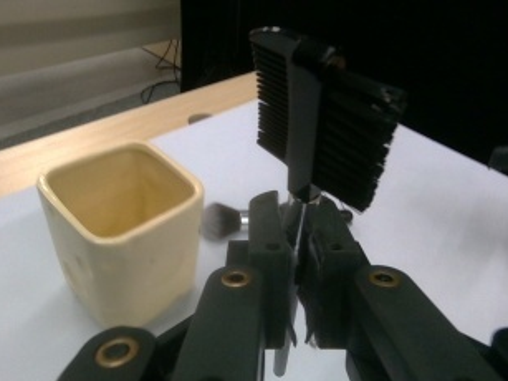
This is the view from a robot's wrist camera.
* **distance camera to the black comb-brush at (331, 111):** 3 in.
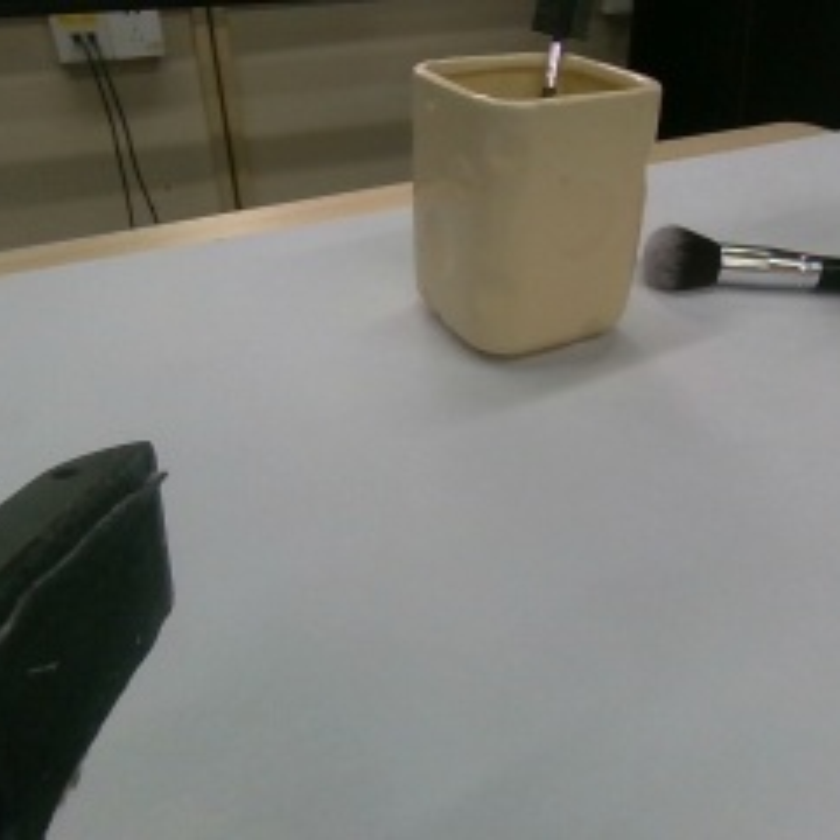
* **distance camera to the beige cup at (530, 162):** 11 in.
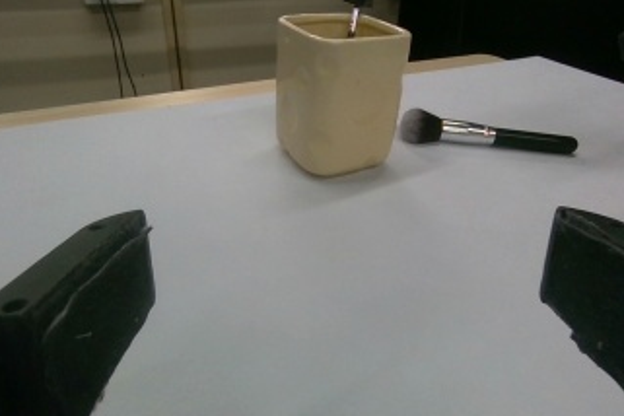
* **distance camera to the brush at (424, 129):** 15 in.
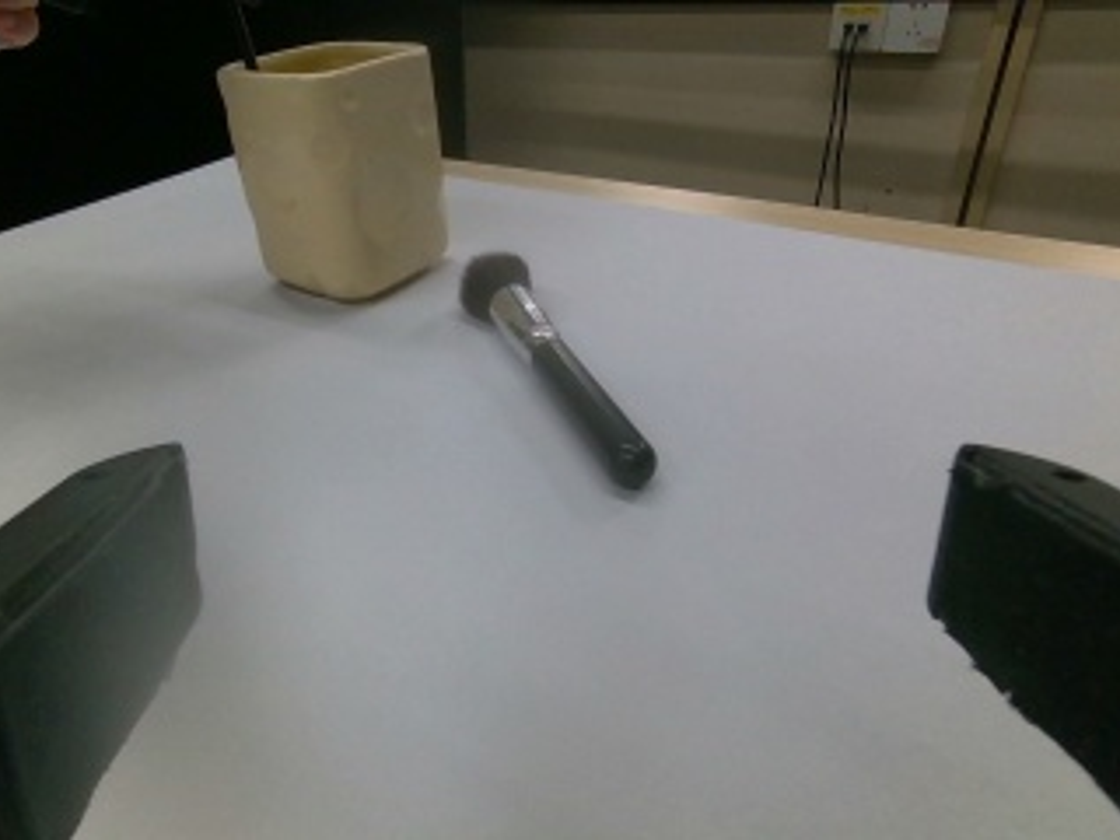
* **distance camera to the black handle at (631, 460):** 10 in.
